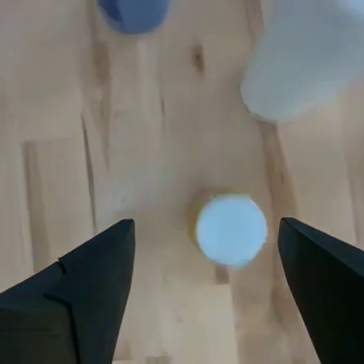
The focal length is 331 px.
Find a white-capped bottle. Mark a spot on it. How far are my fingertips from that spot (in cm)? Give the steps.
Where the fingertips would meet: at (216, 236), depth: about 10.9 cm
White-capped bottle: at (230, 229), depth: about 12.4 cm
Forward = object depth - fingertip depth = 12.4 - 10.9 = 1.5 cm
Right of the fingertips: about 0.7 cm
Down from the fingertips: about 0.0 cm
Distance = sqrt(forward^2 + right^2 + down^2) = sqrt(1.5^2 + 0.7^2 + 0.0^2) = 1.7 cm
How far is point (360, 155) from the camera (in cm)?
22.2
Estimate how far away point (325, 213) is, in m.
0.22
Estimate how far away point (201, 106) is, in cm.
22.5
